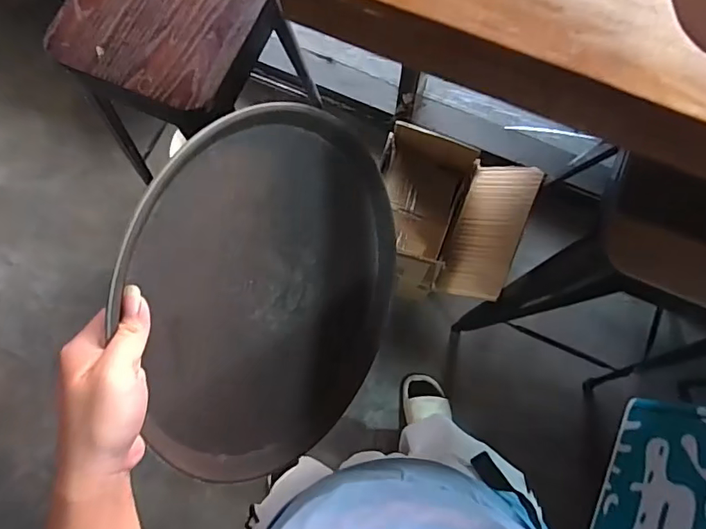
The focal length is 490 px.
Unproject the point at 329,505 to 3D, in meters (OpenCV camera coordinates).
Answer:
(-0.019, 0.192, 0.389)

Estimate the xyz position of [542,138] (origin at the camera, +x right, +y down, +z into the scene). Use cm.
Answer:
(55.1, -36.7, 141.8)

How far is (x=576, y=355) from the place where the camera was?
1362 mm

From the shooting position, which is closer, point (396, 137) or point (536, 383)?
point (396, 137)

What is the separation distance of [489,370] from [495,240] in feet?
1.40

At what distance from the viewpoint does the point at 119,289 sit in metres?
0.33

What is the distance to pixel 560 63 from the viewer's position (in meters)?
0.40

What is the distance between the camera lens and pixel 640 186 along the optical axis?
67.1cm

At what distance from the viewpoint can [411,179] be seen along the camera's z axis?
1281 millimetres

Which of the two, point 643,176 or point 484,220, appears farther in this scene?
point 484,220

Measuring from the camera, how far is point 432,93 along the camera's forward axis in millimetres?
1473

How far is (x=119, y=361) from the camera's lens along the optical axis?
315 millimetres

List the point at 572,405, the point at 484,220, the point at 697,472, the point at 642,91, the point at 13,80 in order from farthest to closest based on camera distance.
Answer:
1. the point at 13,80
2. the point at 572,405
3. the point at 484,220
4. the point at 697,472
5. the point at 642,91

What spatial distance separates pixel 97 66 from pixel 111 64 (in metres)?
0.02

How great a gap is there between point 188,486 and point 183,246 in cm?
126.1

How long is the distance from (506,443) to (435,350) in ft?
1.03

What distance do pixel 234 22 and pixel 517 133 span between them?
0.95 m

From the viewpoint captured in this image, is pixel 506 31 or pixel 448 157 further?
pixel 448 157

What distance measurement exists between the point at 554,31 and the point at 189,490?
146.7cm

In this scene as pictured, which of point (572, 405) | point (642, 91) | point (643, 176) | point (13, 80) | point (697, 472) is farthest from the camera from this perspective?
point (13, 80)

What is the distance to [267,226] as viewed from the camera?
17.42 inches

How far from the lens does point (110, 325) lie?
326mm

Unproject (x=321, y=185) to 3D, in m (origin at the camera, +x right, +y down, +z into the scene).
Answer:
(-0.031, -0.079, 0.486)
